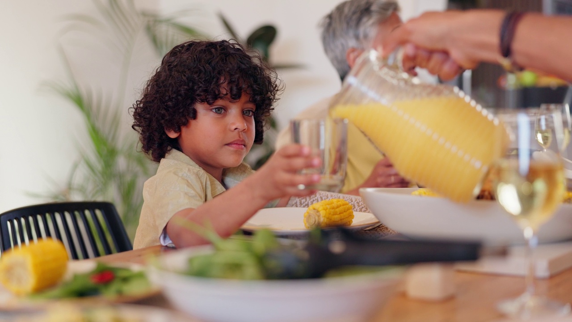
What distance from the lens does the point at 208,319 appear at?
1.57 feet

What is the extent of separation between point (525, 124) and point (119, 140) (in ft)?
9.09

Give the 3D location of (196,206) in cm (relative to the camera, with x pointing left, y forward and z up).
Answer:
(17, 109, -9)

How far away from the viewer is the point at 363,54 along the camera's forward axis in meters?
0.78

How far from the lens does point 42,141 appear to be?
2.71 meters

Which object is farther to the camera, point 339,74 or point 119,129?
point 119,129

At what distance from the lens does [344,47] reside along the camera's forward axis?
214 centimetres

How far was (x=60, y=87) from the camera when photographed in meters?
2.73

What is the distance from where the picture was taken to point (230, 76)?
140 centimetres

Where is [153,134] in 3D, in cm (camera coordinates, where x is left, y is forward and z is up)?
(36, 152, 7)

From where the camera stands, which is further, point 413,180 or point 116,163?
point 116,163

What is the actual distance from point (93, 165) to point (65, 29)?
2.29 ft

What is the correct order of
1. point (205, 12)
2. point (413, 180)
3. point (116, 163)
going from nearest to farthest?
point (413, 180) → point (116, 163) → point (205, 12)

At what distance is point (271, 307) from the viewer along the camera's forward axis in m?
0.44

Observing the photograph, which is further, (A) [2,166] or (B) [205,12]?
(B) [205,12]

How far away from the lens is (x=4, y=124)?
2.51 meters

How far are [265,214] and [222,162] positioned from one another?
0.27m

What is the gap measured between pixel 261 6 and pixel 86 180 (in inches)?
61.9

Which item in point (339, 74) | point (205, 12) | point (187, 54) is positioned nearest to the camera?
point (187, 54)

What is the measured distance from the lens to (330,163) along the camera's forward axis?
710 millimetres

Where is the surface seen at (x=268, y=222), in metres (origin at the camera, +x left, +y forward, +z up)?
(0.03, 1.09, -0.12)

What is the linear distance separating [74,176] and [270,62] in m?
1.29

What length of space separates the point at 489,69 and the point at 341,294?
186 inches
